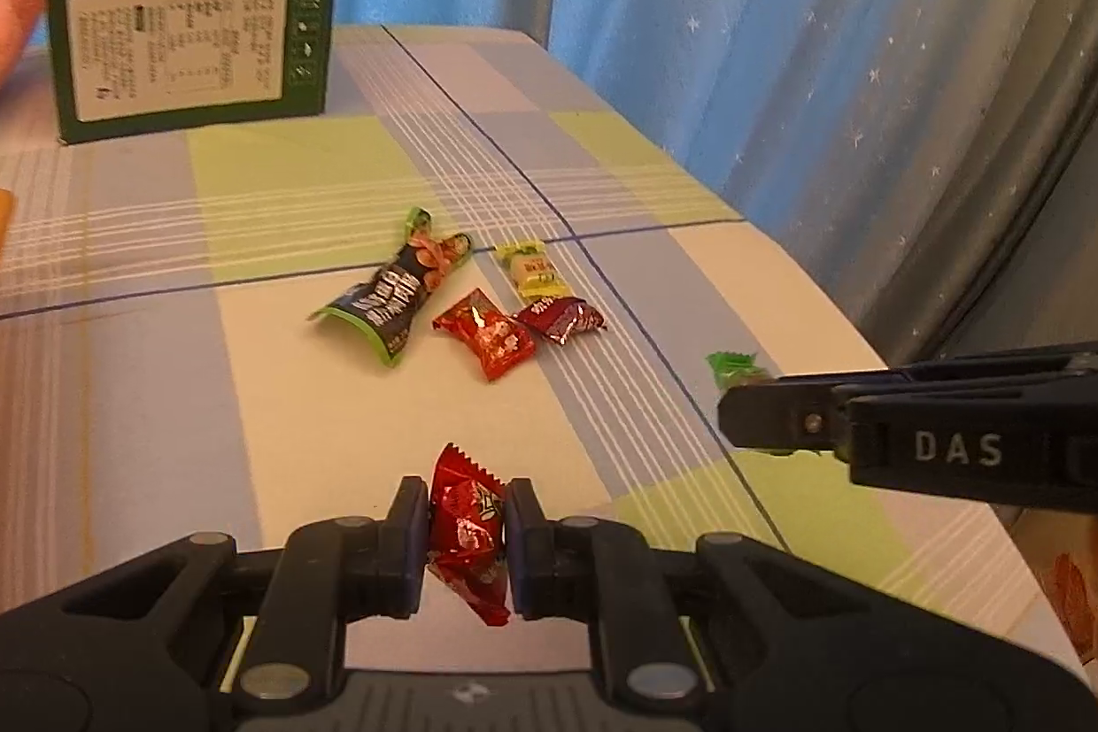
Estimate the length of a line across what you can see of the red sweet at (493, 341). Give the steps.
Physical size ≈ 4.4 cm
Opposite edges: (454, 303), (518, 365)
Apparent size = sqrt((518 - 454)^2 + (365 - 303)^2) = 89 px
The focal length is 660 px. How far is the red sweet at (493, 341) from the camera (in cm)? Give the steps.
Distance from the camera = focal length * physical size / apparent size = 660 * 4.4 / 89 = 32.6 cm
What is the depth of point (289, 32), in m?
0.421
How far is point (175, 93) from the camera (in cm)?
41.3
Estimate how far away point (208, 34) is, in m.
0.395
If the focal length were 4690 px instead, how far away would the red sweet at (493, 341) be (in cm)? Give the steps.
Distance from the camera = focal length * physical size / apparent size = 4690 * 4.4 / 89 = 231.9 cm
